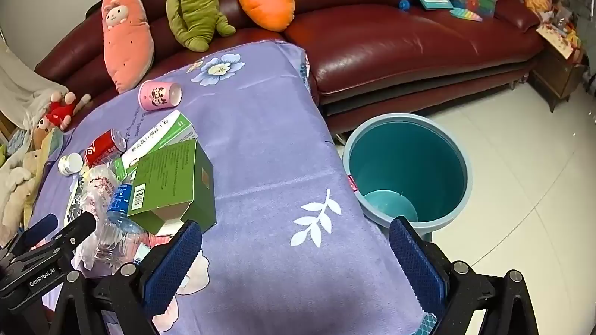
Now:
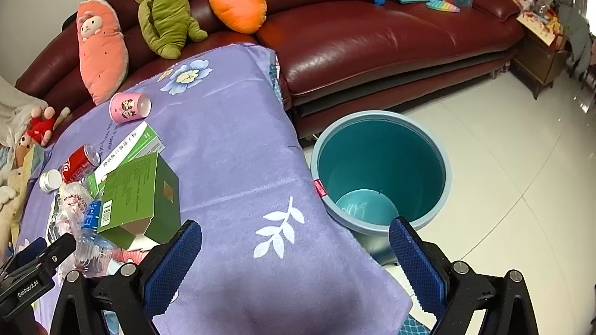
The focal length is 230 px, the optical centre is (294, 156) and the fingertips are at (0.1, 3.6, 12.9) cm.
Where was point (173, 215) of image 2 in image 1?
[209, 202]
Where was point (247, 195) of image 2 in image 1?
[285, 186]
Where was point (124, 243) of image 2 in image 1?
[153, 228]
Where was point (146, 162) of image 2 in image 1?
[184, 148]
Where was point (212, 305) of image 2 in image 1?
[244, 293]
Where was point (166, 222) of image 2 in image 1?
[202, 208]
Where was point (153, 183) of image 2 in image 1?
[192, 168]
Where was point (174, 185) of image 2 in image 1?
[210, 173]
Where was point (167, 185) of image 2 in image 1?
[204, 171]
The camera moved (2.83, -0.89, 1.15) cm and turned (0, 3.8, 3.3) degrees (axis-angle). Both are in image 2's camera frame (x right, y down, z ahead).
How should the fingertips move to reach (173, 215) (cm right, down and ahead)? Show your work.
In image 1: (209, 202)
Lens distortion: too large to triangulate
Depth ~ 24.0 cm
Right of the camera ~ -14.4 cm
Down from the camera ~ 7.0 cm
Offset = (right, down, depth) - fingertips = (-14.4, 7.0, 24.0) - (0.1, 3.6, 12.9) = (-14.5, 3.4, 11.1) cm
Between the fingers? no
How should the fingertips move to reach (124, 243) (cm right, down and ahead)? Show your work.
In image 1: (153, 228)
Lens distortion: too large to triangulate
Depth ~ 22.0 cm
Right of the camera ~ -22.0 cm
Down from the camera ~ 11.3 cm
Offset = (right, down, depth) - fingertips = (-22.0, 11.3, 22.0) - (0.1, 3.6, 12.9) = (-22.1, 7.7, 9.1) cm
Between the fingers? no
